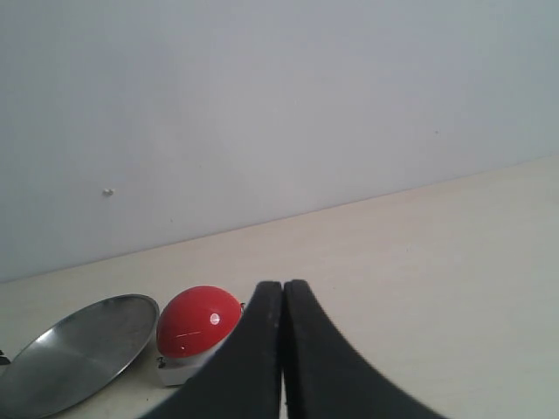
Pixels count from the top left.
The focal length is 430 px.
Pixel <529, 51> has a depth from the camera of 56.2 cm.
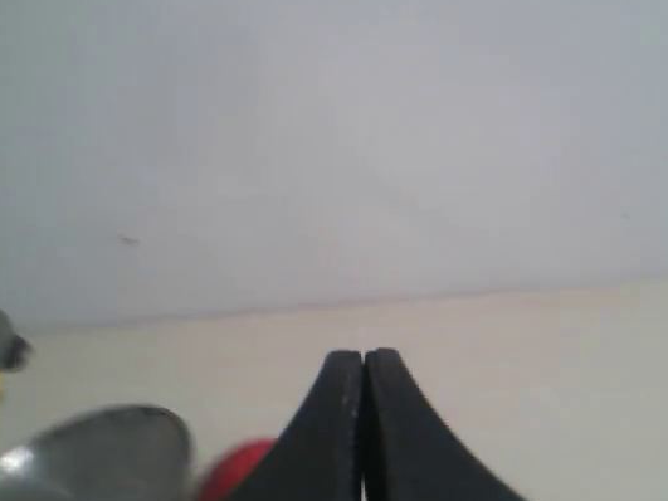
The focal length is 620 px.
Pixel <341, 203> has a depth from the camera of 65.4 cm.
